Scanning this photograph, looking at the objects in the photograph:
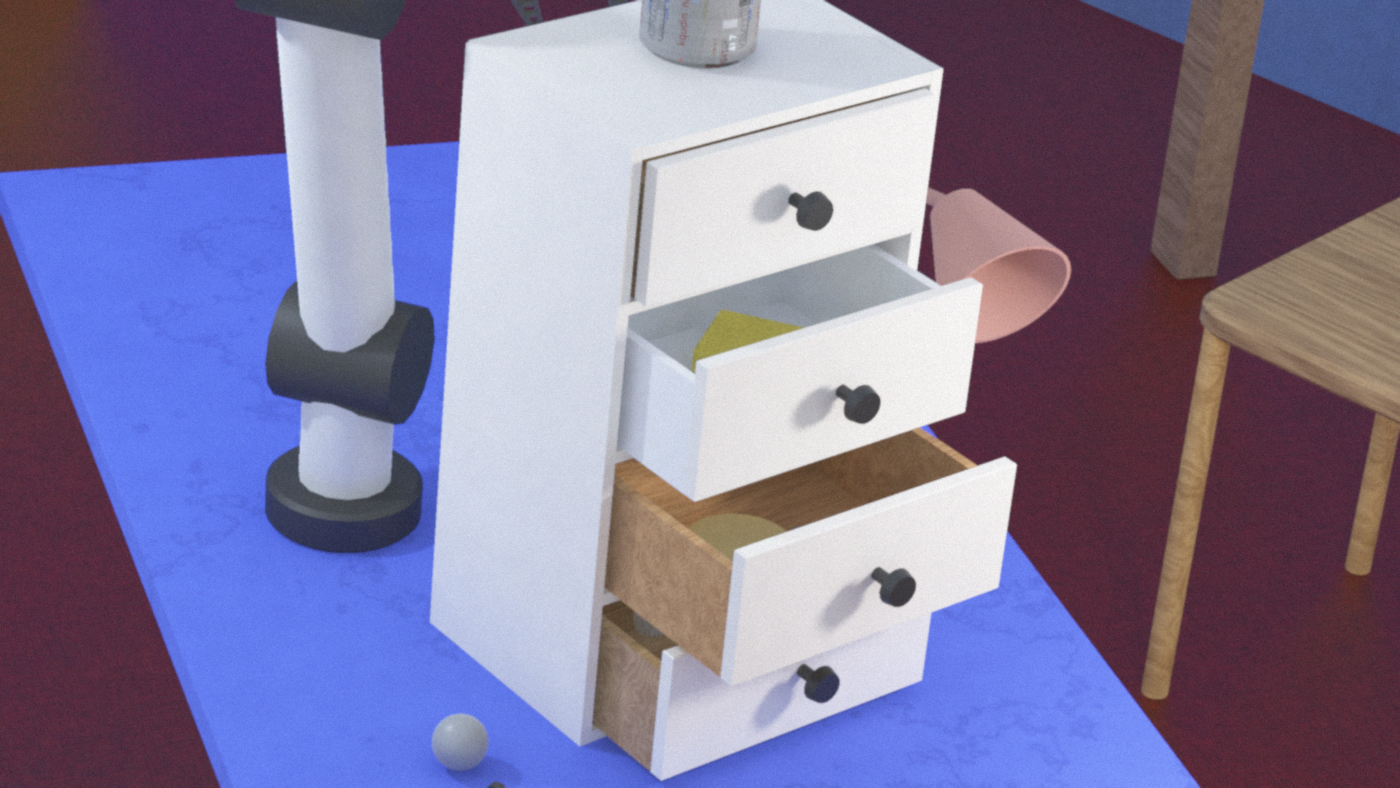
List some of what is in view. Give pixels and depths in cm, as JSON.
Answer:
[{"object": "ball", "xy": [460, 742], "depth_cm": 260.4}]

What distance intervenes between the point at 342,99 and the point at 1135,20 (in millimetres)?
2973

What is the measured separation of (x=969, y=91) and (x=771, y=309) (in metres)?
2.50

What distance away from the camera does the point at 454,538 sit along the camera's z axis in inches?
107.59

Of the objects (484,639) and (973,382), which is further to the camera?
(973,382)

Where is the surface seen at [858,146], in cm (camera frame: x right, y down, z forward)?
(10.8, -16.9, 255.6)

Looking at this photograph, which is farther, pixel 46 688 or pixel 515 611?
pixel 46 688

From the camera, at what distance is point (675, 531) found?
8.314 ft

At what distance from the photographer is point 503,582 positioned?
2694 millimetres

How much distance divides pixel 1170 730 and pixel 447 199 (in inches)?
39.21

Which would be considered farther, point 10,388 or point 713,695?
point 10,388

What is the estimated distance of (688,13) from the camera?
2533 millimetres

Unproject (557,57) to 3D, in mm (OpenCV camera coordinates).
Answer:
(-97, -229, 2554)

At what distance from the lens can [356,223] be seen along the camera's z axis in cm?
271.4

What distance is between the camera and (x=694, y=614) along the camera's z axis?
2541mm

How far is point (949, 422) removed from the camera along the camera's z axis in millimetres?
4381

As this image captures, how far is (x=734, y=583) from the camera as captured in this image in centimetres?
249.1

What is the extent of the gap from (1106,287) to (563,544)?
219.7 cm
